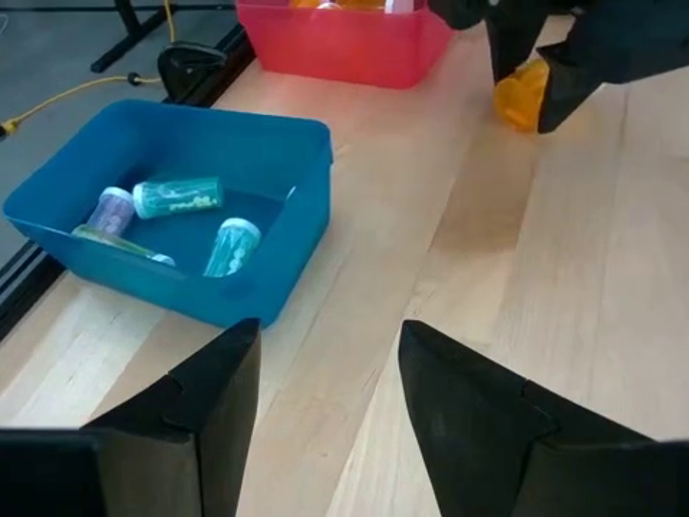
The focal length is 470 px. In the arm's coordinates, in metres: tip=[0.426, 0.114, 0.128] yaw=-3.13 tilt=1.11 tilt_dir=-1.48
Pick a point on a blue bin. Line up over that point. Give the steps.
Blue bin: at (147, 141)
Where the gripper would land: (365, 510)
Gap right in the picture ~ -0.138 m
Gap up in the picture ~ 0.258 m
Picture right, in the arm's axes = (cos(yaw), sin(yaw)) = (cos(-3.13), sin(-3.13)) = (-1.000, -0.012)
Picture up, in the arm's axes = (-sin(yaw), cos(yaw)) = (0.012, -1.000)
Move = gap right * picture right + gap up * picture up = -0.138 * (-1.000, -0.012) + 0.258 * (0.012, -1.000) = (0.141, -0.256) m
New position = tip + move = (0.426, 0.114) + (0.141, -0.256) = (0.567, -0.142) m
Distance to move = sqrt(0.141**2 + (-0.256)**2) = 0.292 m
Already lined up (within 0.02 m)? 0.292 >= 0.02, so no
